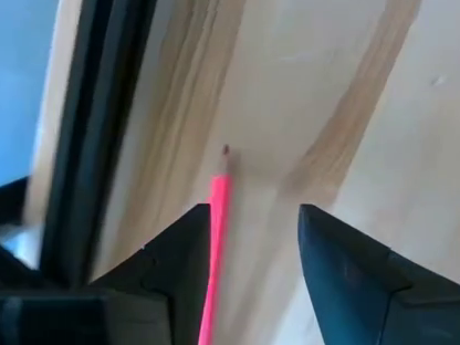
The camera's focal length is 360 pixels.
side offset from the jaws to the pink pencil:
left: 1.4 centimetres
forward distance from the gripper tips along the gripper's pointing direction to the pink pencil:
4.0 centimetres
